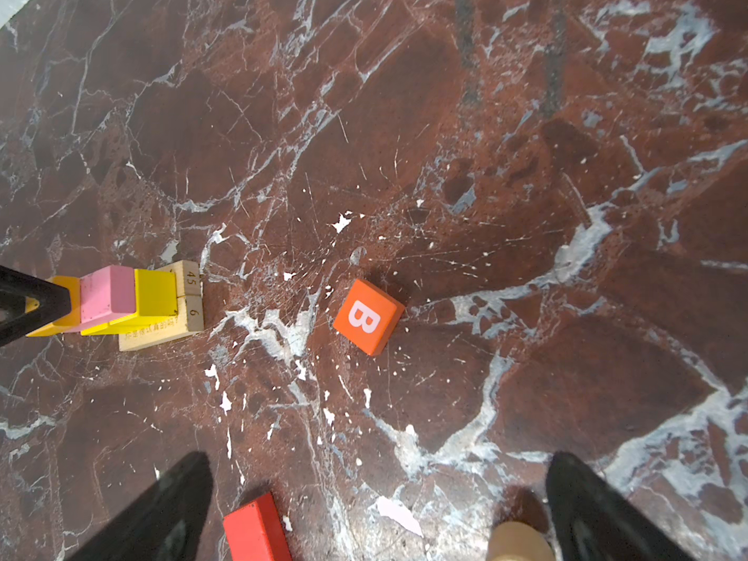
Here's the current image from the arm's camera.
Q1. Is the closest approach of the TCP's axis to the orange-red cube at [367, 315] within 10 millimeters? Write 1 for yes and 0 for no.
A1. 0

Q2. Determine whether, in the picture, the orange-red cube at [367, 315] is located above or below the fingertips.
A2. above

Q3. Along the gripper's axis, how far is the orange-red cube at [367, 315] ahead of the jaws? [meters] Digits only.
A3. 0.103

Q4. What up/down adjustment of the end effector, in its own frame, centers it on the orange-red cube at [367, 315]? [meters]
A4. 0.024 down

